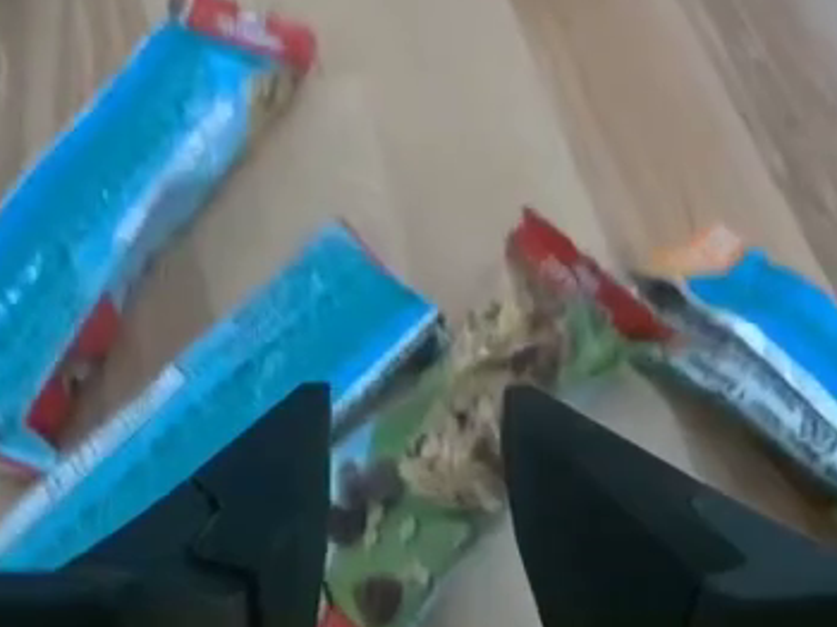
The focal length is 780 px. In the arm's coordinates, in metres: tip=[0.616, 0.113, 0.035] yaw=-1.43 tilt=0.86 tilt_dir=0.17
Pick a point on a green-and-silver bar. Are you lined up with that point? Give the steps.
Green-and-silver bar: pixel (474, 431)
Where the gripper would land if lowered straight down: (412, 466)
Error right in the image ≈ 0.011 m
Error up in the image ≈ 0.006 m
Image right, in the arm's axes = (cos(yaw), sin(yaw)) = (cos(-1.43), sin(-1.43)) = (0.140, -0.990)
Image up, in the arm's axes = (-sin(yaw), cos(yaw)) = (0.990, 0.140)
Move = error right * image right + error up * image up = 0.011 * (0.140, -0.990) + 0.006 * (0.990, 0.140) = (0.007, -0.010) m
New position = tip + move = (0.616, 0.113) + (0.007, -0.010) = (0.623, 0.103) m
Distance to move = sqrt(0.007^2 + (-0.010)^2) = 0.012 m
Lined up (within 0.02 m)? 0.012 < 0.02, so yes
